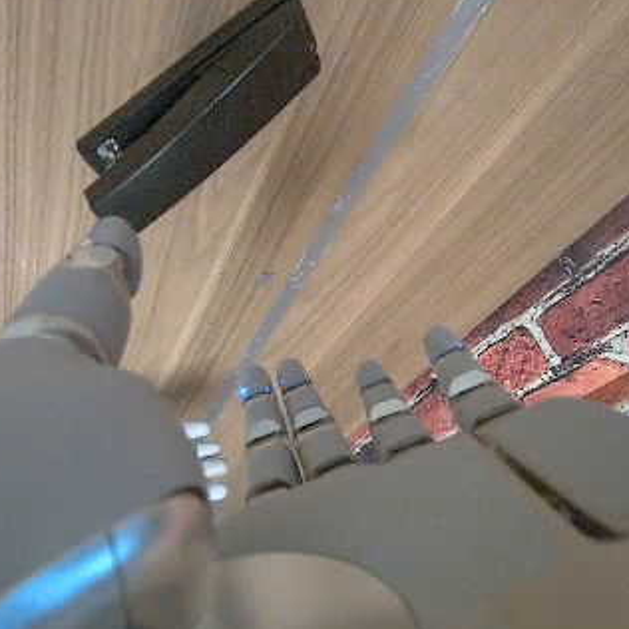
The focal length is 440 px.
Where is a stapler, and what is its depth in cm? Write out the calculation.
Pixel: (198, 108)
Endpoints: (87, 204), (309, 25)
Span in the image = sqrt((309 - 87)^2 + (204 - 25)^2) = 285 px
Actual span ≈ 14.4 cm
Depth = focal length * actual span / span in the image = 440 * 14.4 / 285 = 22.2 cm
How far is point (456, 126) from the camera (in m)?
0.326
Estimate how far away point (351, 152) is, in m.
0.324
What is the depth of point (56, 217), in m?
0.318
